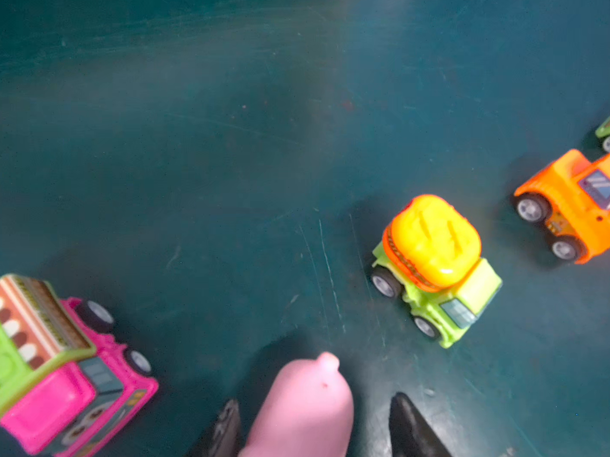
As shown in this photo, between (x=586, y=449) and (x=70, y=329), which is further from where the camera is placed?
(x=586, y=449)

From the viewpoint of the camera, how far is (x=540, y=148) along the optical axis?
0.525ft

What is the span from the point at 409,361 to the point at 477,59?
172 millimetres

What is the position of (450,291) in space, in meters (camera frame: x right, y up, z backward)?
(0.050, -0.021, -0.097)

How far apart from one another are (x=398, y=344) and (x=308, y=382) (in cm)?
4.8

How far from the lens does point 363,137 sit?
151 millimetres

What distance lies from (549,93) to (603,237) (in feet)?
0.325

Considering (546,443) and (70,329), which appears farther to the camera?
(546,443)

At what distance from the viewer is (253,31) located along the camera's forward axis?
16.9 cm

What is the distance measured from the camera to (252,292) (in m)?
0.118

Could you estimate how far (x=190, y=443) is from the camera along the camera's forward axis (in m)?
0.098

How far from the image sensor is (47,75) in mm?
146

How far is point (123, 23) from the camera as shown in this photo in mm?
161

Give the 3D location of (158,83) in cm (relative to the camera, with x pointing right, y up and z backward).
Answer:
(-7.3, 6.7, -15.0)

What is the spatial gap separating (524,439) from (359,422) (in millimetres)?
68

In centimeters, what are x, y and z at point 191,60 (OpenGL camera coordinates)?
(-5.9, 8.1, -15.7)

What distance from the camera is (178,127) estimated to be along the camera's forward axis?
14.2 centimetres

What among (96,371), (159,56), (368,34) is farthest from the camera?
(368,34)

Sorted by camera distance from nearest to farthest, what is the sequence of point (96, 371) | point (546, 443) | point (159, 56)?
point (96, 371), point (546, 443), point (159, 56)

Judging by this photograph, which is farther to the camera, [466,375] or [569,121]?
[569,121]

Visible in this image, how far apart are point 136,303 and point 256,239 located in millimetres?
52

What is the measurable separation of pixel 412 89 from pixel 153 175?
0.142 meters

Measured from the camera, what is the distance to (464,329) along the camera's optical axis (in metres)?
0.102
